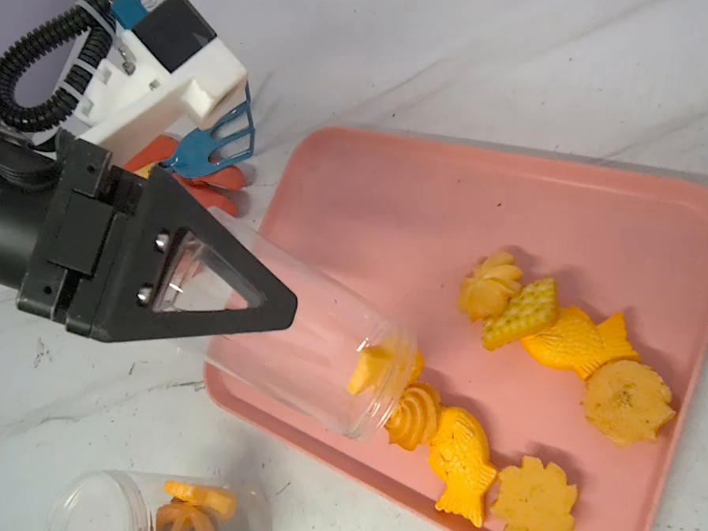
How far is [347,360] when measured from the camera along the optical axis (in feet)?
0.830

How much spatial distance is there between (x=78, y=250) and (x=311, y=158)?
10.28 inches

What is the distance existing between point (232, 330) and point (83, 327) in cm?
5.6

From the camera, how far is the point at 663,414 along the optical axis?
10.21 inches

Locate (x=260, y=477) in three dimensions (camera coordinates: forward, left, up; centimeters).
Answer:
(36.4, 6.6, -14.1)

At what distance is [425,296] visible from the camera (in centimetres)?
35.6

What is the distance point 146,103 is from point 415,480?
0.241m

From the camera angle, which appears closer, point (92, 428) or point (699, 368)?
point (699, 368)

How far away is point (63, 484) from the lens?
1.447ft

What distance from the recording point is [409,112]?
1.379 feet

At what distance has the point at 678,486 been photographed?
262 millimetres

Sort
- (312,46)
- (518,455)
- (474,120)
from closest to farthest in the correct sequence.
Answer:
(518,455) → (474,120) → (312,46)

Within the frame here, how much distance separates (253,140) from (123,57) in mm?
229

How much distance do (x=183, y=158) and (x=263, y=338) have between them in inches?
11.36

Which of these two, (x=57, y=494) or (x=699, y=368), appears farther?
(x=57, y=494)

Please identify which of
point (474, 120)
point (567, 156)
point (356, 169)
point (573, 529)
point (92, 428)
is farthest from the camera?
point (92, 428)

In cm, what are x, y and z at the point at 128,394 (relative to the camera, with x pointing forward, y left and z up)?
(44.4, 19.2, -10.3)

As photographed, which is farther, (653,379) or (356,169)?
(356,169)

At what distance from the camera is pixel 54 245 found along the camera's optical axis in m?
0.199

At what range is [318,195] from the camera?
425 mm

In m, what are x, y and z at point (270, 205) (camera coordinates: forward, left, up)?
(0.449, 0.069, 0.044)

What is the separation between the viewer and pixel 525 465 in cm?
28.1

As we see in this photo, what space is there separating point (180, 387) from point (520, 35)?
35.9 cm
